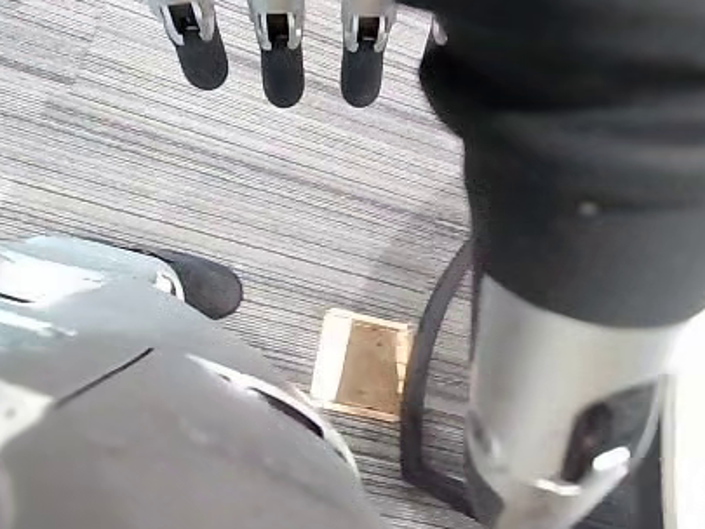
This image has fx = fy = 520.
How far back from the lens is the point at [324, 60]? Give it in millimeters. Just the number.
637
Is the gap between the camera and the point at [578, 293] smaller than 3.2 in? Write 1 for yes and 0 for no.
1
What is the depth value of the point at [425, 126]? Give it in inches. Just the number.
25.8
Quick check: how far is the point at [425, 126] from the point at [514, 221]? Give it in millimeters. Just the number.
619
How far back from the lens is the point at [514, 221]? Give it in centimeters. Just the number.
6.4
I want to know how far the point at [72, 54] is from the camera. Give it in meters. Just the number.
0.566
